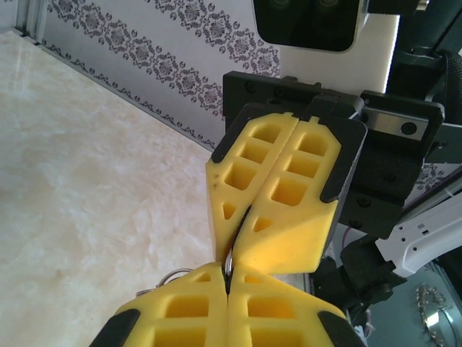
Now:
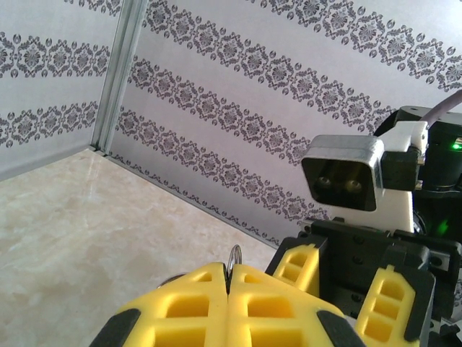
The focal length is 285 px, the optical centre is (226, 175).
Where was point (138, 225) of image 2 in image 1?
[82, 129]
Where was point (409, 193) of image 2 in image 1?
moved
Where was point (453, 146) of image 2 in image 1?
moved
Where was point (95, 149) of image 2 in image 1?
[22, 34]
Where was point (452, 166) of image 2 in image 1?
moved
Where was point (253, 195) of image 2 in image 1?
[211, 106]
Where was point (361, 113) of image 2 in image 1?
hidden
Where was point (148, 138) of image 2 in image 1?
[91, 27]
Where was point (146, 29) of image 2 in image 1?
out of view
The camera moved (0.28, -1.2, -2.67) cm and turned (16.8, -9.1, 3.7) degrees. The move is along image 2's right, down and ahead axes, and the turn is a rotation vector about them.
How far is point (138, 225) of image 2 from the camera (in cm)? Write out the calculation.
Same point in image 1: (82, 129)
Lens distortion: small
Without the rotation = (82, 129) rotated by (-16.8, 9.1, -3.7) degrees = (135, 221)
Shift in y = 221 - 225 = -4 px, too small to triangulate
Depth ≈ 53.7 cm
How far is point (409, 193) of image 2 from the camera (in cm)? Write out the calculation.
Same point in image 1: it moved, so can't triangulate
Depth ≈ 16.2 cm
